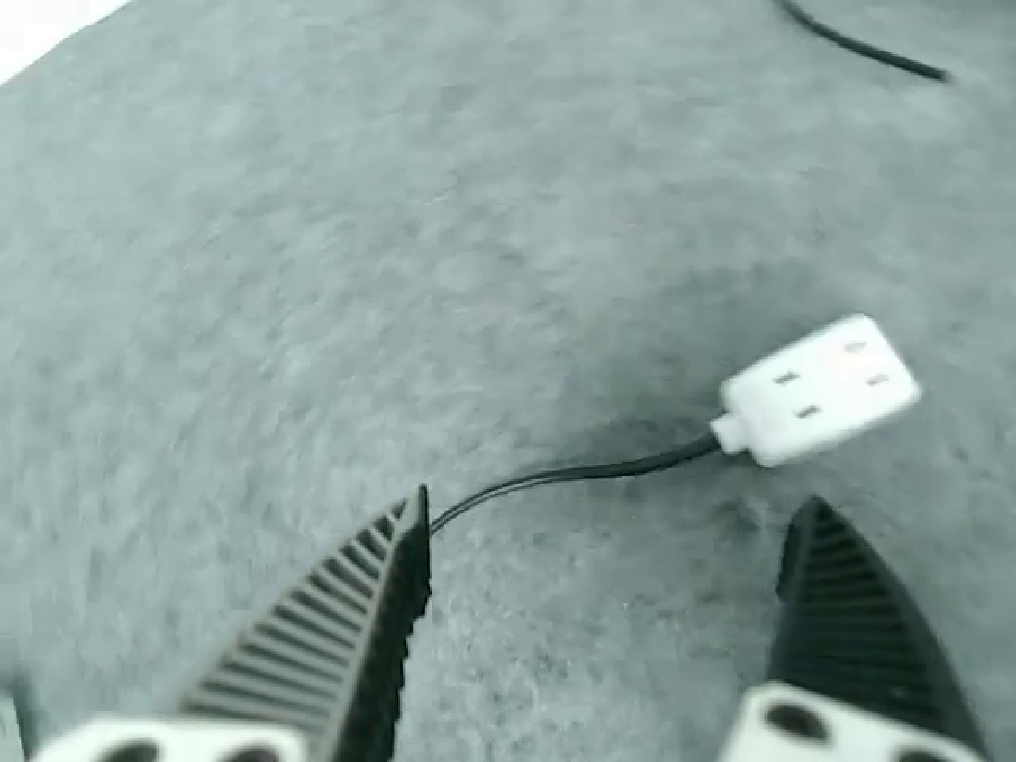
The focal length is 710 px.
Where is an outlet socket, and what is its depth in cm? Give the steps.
Pixel: (818, 389)
Opposite edges: (784, 346), (835, 444)
Span in pixels = √((835 - 784)² + (444 - 346)²) = 110 px
Real span ≈ 3.3 cm
Depth = focal length · real span / span in pixels = 710 · 3.3 / 110 = 21.3 cm
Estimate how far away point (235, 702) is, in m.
0.08
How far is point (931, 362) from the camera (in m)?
0.23
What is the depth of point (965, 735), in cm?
7.3
